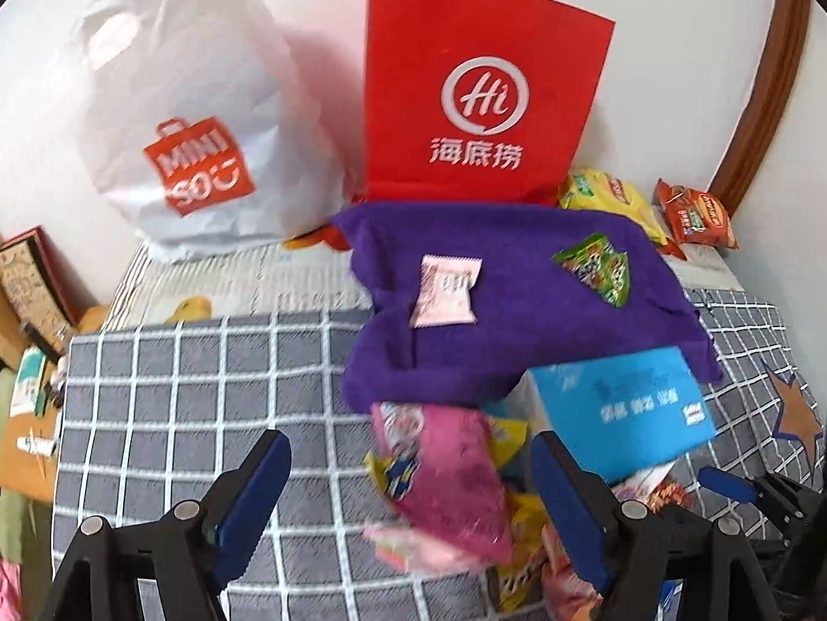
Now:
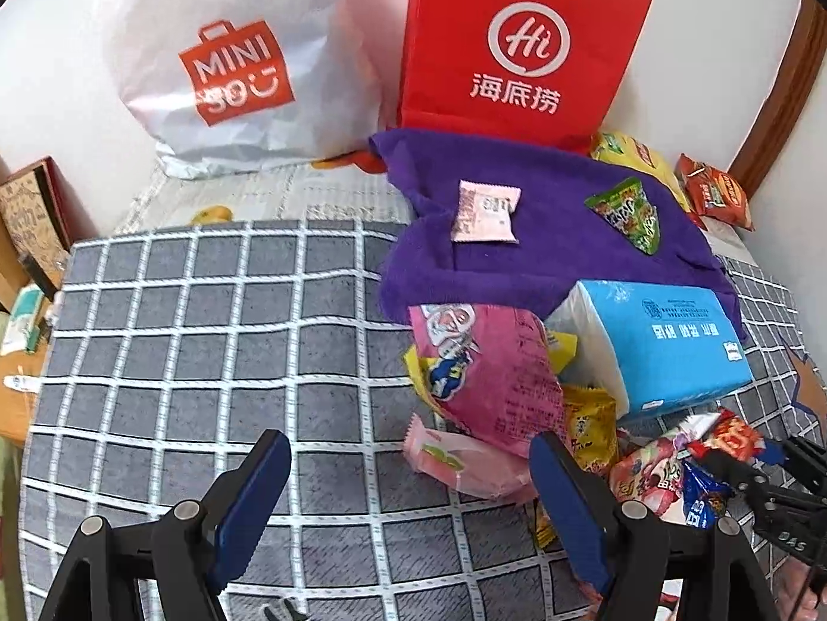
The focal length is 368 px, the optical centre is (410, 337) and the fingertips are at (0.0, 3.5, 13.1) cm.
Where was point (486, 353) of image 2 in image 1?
[432, 459]
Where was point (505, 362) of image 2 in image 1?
[449, 466]
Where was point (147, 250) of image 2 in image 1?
[136, 349]
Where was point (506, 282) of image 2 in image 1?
[458, 376]
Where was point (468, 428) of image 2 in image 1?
[418, 523]
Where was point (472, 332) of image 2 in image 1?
[420, 438]
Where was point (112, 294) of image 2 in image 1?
[110, 389]
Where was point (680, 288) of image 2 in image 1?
[638, 356]
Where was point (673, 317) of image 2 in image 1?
[625, 394]
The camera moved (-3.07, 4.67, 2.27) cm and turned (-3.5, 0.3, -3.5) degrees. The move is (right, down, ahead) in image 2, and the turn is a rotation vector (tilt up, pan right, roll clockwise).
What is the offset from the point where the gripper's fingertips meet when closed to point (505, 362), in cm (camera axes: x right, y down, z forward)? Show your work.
Match in image 1: (449, 466)
Lens distortion: too large to triangulate
Estimated depth ≈ 16.6 cm
Right of the camera = (x - centre x) · depth / focal length = (505 - 410) · 16.6 / 368 = 4.3 cm
Down from the camera = (y - centre y) · depth / focal length = (362 - 337) · 16.6 / 368 = 1.1 cm
From the fingertips = (right, down, depth) - fingertips = (4.3, 1.1, 16.6) - (0.0, 3.5, 13.1) = (4.3, -2.4, 3.5) cm
If I closed now, would that point be between the fingertips? no
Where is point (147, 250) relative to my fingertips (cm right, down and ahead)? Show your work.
Match in image 1: (136, 349)
Lens distortion: too large to triangulate
Estimated depth ≈ 22.4 cm
Right of the camera ≈ -20.2 cm
Down from the camera ≈ -6.7 cm
From the fingertips = (right, down, depth) - fingertips = (-20.2, -6.7, 22.4) - (0.0, 3.5, 13.1) = (-20.2, -10.2, 9.3) cm
If I closed now, would that point be between the fingertips? no
